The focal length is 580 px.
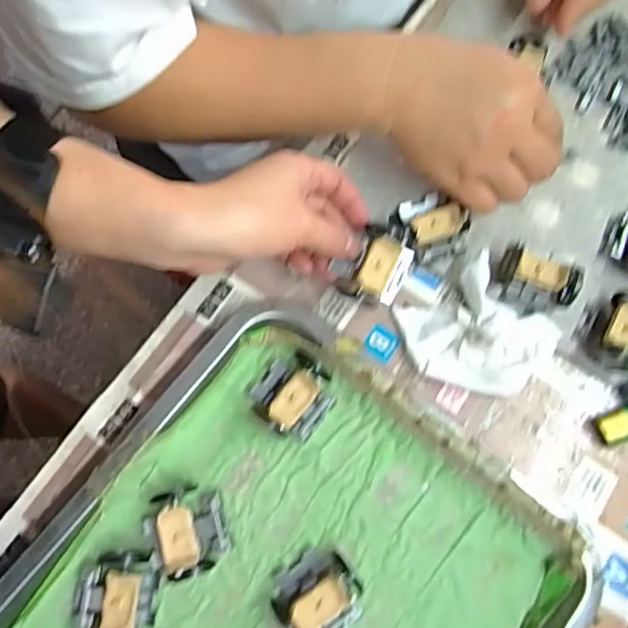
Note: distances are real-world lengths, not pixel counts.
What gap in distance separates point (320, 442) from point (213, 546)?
8.5 centimetres

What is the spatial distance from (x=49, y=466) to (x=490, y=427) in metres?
0.273

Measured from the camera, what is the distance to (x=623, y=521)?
1.148ft

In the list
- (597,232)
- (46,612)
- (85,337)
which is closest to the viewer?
(46,612)

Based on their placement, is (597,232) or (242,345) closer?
(242,345)

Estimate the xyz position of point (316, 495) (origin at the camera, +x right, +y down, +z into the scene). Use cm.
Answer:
(0.2, 10.8, 34.5)

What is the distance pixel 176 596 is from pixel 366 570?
109mm

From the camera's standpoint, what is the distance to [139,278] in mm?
1214

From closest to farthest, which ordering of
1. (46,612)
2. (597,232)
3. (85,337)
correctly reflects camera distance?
(46,612)
(597,232)
(85,337)

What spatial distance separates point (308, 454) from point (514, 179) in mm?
208

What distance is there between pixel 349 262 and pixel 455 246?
7.6 cm

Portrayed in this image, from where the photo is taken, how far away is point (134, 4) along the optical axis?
1.058 ft

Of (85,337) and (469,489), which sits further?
(85,337)

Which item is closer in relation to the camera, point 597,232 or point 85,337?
point 597,232

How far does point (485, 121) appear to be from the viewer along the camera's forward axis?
0.329 metres

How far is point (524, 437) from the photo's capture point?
1.182 feet

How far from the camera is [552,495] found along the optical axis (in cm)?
35.1

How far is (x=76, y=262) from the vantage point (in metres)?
1.220

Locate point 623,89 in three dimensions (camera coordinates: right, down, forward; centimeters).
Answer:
(22.9, -16.6, 43.0)

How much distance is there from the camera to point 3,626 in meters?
0.313

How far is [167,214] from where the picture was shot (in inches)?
10.50

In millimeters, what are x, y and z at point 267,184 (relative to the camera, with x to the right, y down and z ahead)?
(-23, -65, 292)

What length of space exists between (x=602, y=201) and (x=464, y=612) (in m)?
0.287
